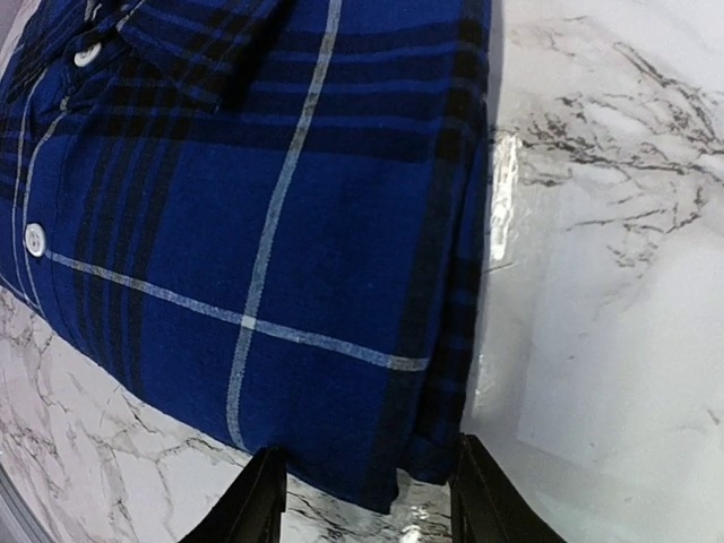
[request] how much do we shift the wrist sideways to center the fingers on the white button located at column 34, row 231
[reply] Left by 0.118 metres.
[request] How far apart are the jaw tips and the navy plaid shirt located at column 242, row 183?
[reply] 0.079 metres.
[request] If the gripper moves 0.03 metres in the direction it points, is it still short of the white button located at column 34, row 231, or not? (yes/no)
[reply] Yes.
